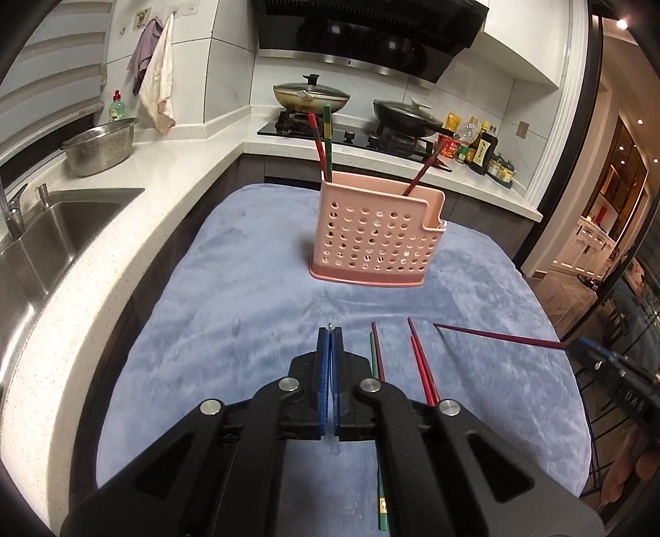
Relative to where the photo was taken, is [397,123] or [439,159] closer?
[397,123]

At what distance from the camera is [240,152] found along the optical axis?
2.282 ft

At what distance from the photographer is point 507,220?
3.028 ft

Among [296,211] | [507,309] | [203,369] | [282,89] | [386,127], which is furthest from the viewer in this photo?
[386,127]

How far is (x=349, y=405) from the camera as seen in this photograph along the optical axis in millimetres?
73

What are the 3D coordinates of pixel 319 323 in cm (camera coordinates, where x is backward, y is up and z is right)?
(-30.9, -6.9, -1.3)

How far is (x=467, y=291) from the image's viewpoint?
1.310 ft

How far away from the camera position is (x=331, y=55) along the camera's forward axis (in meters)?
0.884

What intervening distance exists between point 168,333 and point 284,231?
26.8cm

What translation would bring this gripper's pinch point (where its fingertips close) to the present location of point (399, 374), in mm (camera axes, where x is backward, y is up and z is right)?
(-142, -90, 81)

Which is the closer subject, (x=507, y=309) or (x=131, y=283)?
(x=131, y=283)

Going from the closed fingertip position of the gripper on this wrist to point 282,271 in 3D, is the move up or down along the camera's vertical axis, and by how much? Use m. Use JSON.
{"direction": "up", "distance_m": 0.030}

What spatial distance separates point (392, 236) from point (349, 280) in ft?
0.306

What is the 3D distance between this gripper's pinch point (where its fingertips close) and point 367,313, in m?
0.212

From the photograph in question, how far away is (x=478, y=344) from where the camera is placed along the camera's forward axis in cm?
31.4

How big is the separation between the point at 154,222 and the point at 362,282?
0.343 metres

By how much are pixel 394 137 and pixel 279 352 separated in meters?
1.020

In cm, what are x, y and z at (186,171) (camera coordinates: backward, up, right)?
(-48.1, 22.0, -32.7)

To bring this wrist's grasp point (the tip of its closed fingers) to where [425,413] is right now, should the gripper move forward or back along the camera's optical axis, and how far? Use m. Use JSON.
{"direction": "back", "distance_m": 0.062}

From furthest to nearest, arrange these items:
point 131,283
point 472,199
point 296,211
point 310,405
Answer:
point 472,199 > point 296,211 > point 131,283 > point 310,405

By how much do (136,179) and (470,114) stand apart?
1.576 m

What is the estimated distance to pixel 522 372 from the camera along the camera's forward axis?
28.0 cm

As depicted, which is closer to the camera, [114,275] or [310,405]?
[310,405]

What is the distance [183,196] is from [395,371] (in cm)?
44.6

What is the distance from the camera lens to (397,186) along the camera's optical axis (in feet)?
1.140

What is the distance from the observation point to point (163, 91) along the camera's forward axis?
0.496m

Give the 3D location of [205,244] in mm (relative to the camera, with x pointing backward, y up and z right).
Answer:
(-389, 39, -210)
